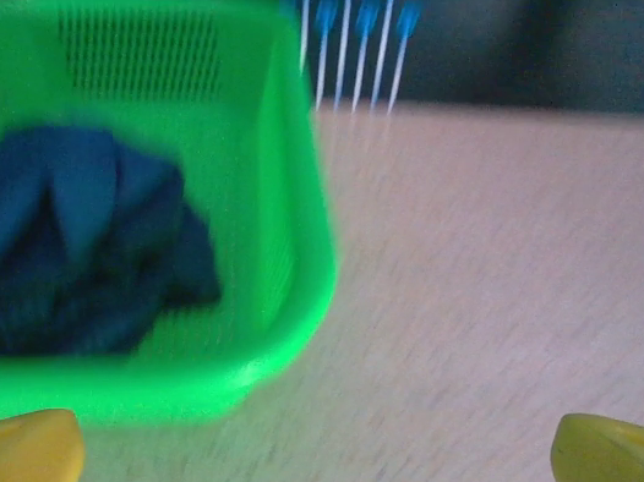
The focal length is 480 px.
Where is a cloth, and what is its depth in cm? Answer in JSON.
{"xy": [59, 235], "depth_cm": 19.4}
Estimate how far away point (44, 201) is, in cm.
19.1
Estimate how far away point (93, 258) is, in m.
0.220
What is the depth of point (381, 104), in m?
0.482
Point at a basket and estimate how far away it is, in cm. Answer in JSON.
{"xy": [184, 67], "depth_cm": 41.9}
